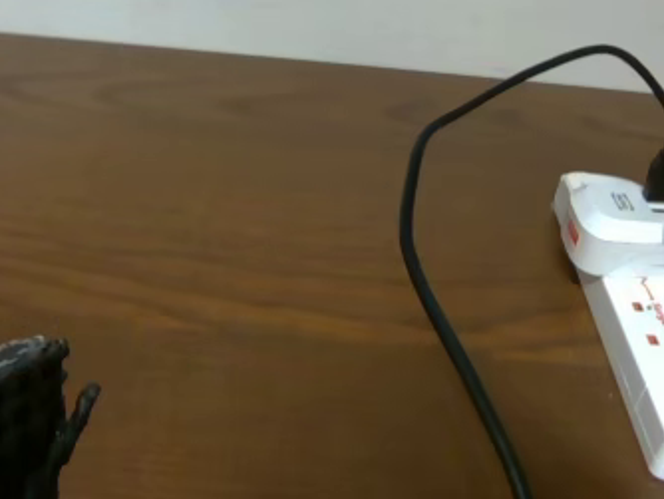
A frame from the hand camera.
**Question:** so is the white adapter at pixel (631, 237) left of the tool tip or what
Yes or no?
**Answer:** No

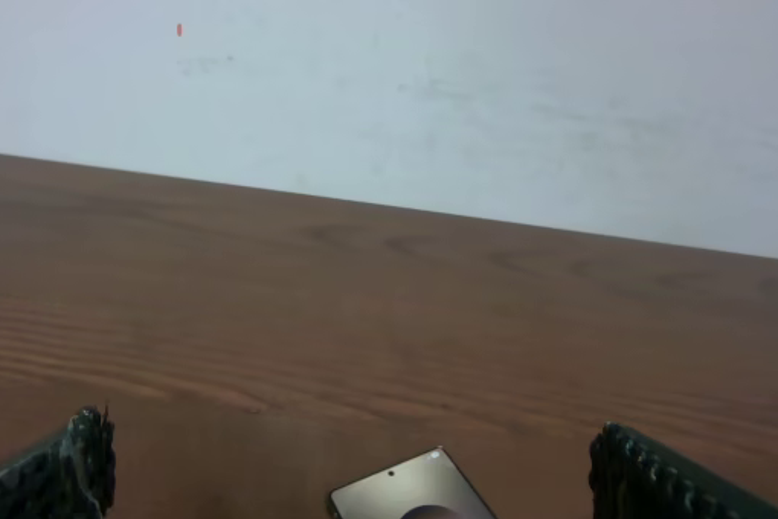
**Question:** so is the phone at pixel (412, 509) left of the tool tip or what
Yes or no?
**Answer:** No

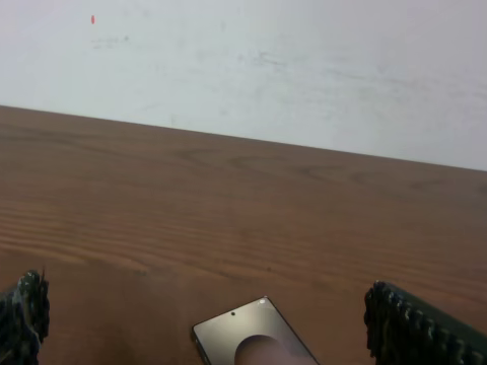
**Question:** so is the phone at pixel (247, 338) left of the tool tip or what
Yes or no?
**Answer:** No

